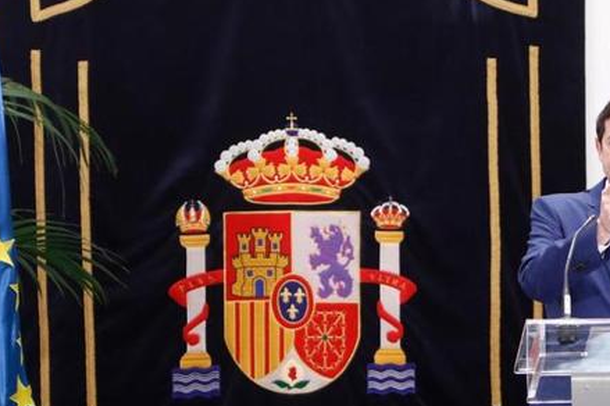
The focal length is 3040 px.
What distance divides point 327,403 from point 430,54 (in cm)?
135

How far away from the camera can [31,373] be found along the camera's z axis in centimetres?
1117

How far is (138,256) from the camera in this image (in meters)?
11.2

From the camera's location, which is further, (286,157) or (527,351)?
(286,157)

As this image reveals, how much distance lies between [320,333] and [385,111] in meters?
0.86

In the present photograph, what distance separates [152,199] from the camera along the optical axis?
36.8 feet

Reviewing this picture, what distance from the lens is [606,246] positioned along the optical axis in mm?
7623

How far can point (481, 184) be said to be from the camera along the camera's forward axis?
11.3 m

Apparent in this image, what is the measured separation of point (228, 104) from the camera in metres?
11.3

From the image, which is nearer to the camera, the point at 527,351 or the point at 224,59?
the point at 527,351

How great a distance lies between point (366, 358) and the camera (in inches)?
442

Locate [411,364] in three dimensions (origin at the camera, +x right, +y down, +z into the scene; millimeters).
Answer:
(395, 598, 11214)

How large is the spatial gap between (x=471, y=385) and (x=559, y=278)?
3.67m

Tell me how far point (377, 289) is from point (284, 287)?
349 millimetres

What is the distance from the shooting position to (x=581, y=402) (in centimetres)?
670

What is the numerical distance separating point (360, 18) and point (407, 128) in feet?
1.47

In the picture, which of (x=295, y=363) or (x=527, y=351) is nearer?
(x=527, y=351)

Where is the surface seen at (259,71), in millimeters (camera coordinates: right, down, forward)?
(-170, -488, 11284)

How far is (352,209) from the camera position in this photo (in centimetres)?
1129

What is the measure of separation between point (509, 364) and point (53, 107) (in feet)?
6.55

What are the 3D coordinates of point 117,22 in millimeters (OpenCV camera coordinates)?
(-696, -668, 11250)
